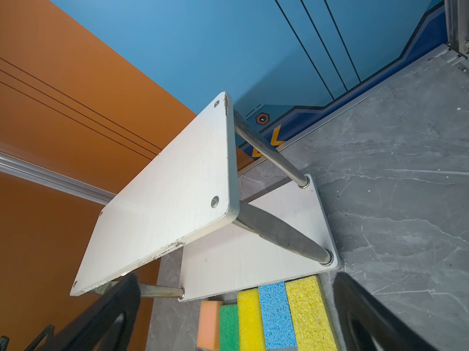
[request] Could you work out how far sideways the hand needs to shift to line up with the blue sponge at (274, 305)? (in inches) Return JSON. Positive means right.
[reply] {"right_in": 3.6}
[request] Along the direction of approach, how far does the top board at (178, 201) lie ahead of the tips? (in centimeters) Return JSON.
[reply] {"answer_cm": 14.9}
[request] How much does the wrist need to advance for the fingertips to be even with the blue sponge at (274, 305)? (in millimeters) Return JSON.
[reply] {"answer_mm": 209}
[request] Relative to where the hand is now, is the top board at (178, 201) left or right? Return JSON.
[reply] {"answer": "left"}
